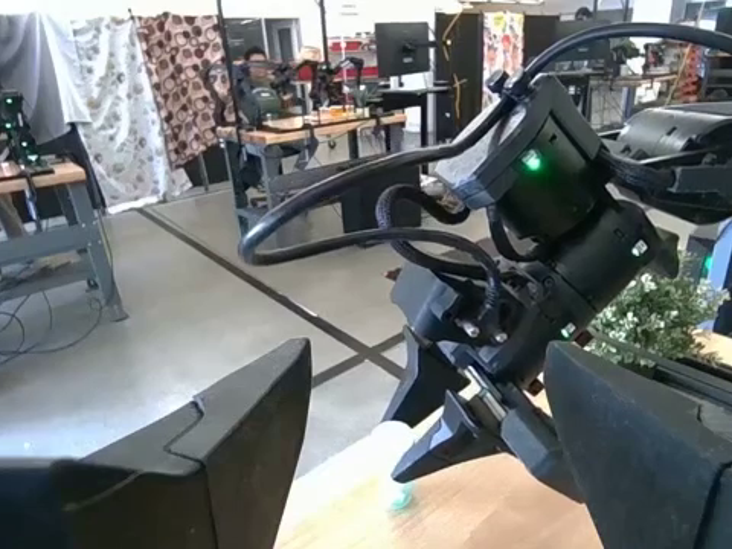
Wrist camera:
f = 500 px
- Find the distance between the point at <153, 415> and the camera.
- about 2.07 metres
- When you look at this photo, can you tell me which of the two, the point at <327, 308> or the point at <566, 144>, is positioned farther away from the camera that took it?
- the point at <327, 308>
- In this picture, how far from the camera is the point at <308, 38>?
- about 4.82 metres
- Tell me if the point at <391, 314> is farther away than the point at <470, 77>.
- no
